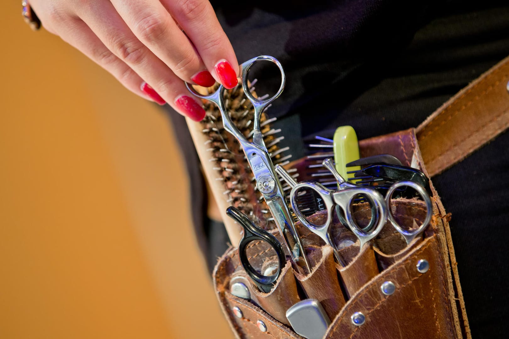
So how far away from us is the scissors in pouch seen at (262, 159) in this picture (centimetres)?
35.0 cm
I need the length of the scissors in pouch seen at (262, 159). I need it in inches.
5.7 in
